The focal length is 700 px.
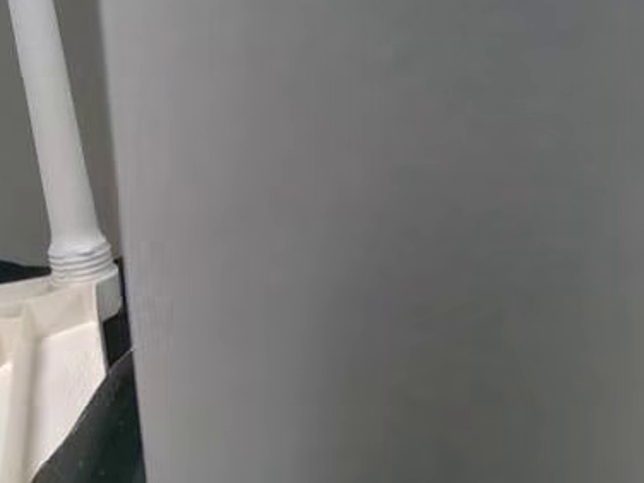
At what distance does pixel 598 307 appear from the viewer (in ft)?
0.17

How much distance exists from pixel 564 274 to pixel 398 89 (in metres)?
0.02

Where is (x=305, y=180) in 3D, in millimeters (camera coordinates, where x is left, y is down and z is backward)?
(1, -4, -49)

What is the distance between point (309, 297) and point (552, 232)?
0.060 ft

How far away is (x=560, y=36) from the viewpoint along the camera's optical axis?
0.05 m

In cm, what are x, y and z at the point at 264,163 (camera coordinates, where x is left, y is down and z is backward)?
(0.4, -0.6, -5.0)

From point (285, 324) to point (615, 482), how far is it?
0.03 m

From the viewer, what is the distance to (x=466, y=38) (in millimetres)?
46

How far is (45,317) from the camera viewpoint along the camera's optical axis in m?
0.49

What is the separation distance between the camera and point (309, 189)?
5.0 cm

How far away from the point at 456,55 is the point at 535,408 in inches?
1.10

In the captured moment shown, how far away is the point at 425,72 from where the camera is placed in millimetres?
47

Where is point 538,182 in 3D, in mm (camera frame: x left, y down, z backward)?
(-15, -4, -49)

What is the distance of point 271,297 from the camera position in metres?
0.05

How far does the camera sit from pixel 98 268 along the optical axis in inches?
20.96

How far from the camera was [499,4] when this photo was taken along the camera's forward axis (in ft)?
0.15
